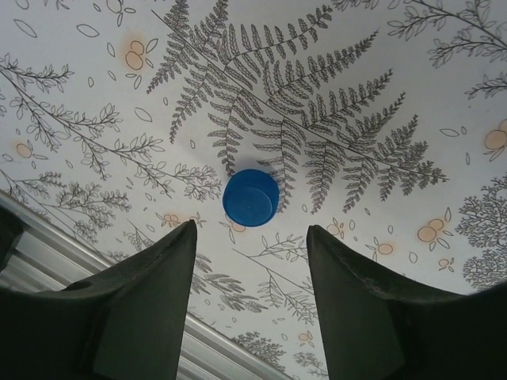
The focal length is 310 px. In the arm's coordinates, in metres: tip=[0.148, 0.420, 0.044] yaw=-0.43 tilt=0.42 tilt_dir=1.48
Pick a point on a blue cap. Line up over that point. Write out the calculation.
Blue cap: pixel (250, 198)
Spot straight below the gripper: (256, 209)
Error right in the picture ≈ -0.003 m
Error up in the picture ≈ 0.006 m
Picture right, in the arm's axes = (cos(yaw), sin(yaw)) = (cos(-0.43), sin(-0.43)) = (0.909, -0.417)
Picture up, in the arm's axes = (-sin(yaw), cos(yaw)) = (0.417, 0.909)
Move = error right · picture right + error up · picture up = -0.003 · (0.909, -0.417) + 0.006 · (0.417, 0.909) = (0.000, 0.007) m
New position = tip + move = (0.148, 0.420) + (0.000, 0.007) = (0.148, 0.427) m
Distance to move = √(0.000² + 0.007²) = 0.007 m
Lined up already (within 0.02 m)? 0.007 < 0.02, so yes
